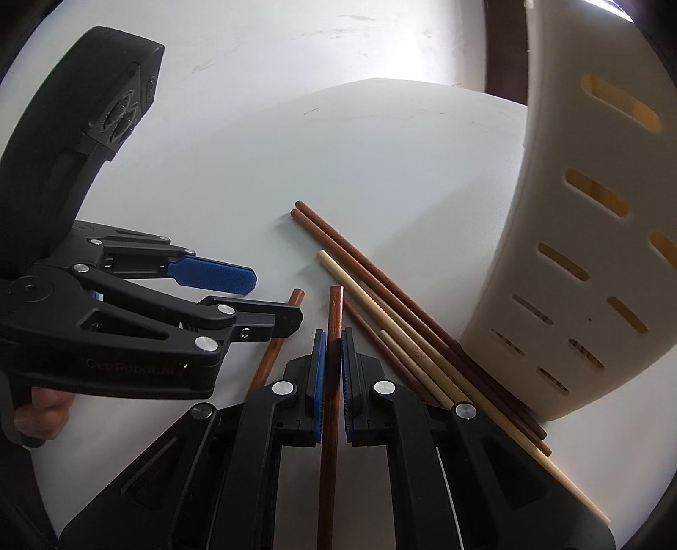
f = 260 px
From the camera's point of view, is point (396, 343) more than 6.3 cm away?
Yes.
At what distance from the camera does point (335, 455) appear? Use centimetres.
The camera is separated from point (335, 455) by 9.0 cm.
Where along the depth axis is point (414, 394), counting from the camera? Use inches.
From the viewpoint of this photo, point (414, 394) is 2.9 in away.
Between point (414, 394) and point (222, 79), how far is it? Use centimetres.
The actual distance between point (222, 79) and point (414, 394) is close to 79.1 cm.
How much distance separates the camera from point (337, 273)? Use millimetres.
The estimated depth of point (337, 273) from the camera is 160 mm.
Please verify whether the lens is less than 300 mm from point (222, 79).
No.
